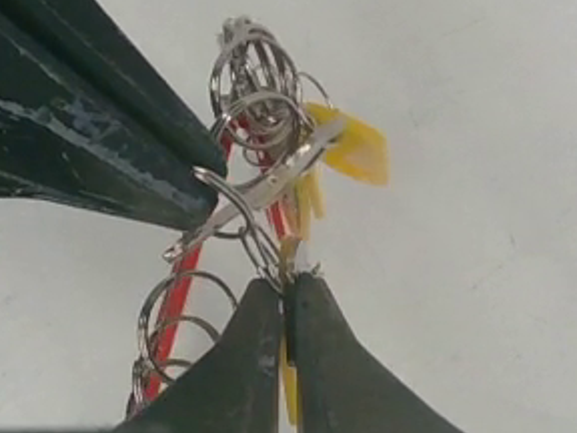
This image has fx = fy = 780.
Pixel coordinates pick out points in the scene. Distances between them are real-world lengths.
[request] Could you work out the distance between the spot at x=91, y=3 and the spot at x=255, y=397?
[reply] 6.1 cm
[request] Given 6.1 cm, is the spot at x=357, y=365 nearer the camera than that? Write 1 for yes and 0 for no.
[reply] 0
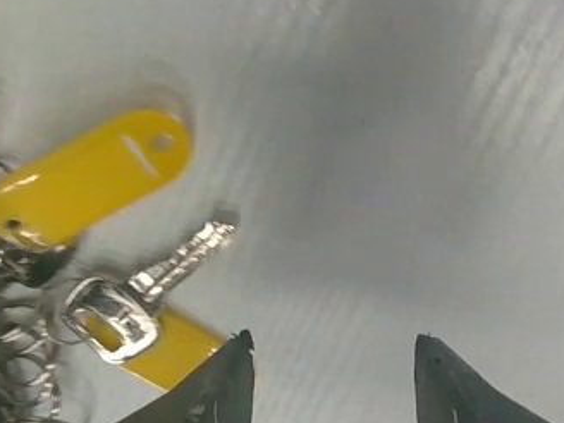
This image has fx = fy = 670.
[request] Could you work out the distance between the spot at x=232, y=260 and the spot at x=528, y=401?
[reply] 8.9 cm
[request] Given 8 cm, is the spot at x=62, y=54 nearer the camera than that? Write 1 for yes and 0 for no.
[reply] 0
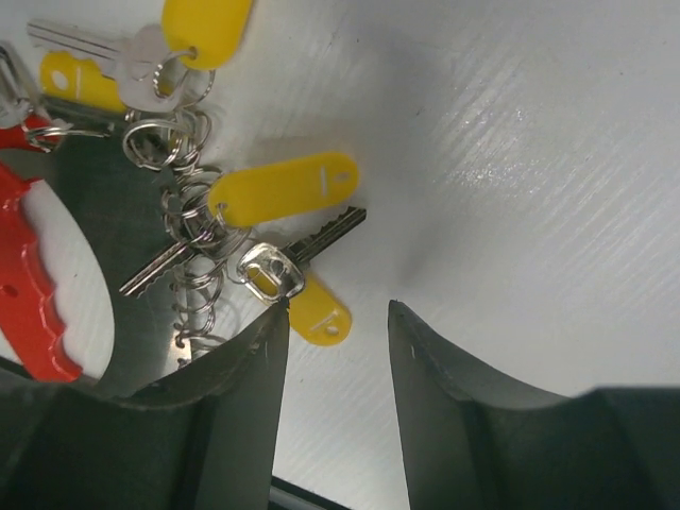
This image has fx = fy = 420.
[request] Could you work out the distance between the spot at x=305, y=24 and the spot at x=480, y=355?
[reply] 13.6 cm
[request] Given 20 cm, is the spot at x=248, y=80 nearer the camera than that? Write 1 for yes and 0 for no.
[reply] 1
